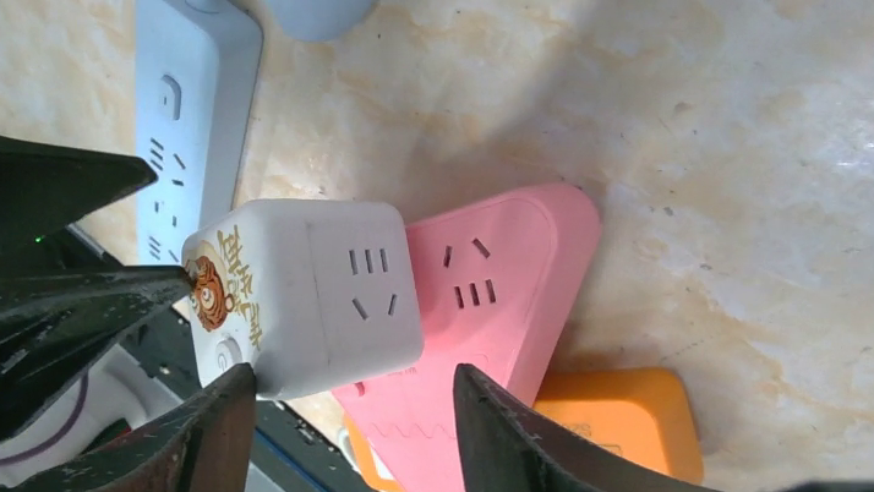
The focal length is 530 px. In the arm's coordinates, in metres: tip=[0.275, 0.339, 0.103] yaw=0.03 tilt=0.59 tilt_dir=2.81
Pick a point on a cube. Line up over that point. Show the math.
Cube: at (306, 295)
Spot straight below the gripper: (375, 349)
Error right in the image: about -0.017 m
Error up in the image: about 0.019 m
Image right, in the arm's axes = (cos(yaw), sin(yaw)) = (cos(0.03), sin(0.03)) = (1.000, 0.030)
Image up, in the arm's axes = (-sin(yaw), cos(yaw)) = (-0.030, 1.000)
Move = error right * image right + error up * image up = -0.017 * (1.000, 0.030) + 0.019 * (-0.030, 1.000) = (-0.018, 0.018) m
Goal = tip + move = (0.275, 0.339) + (-0.018, 0.018) = (0.257, 0.357) m
Distance to move = sqrt((-0.018)^2 + 0.018^2) = 0.025 m
Lined up to begin with (within 0.02 m)? 0.025 >= 0.02, so no
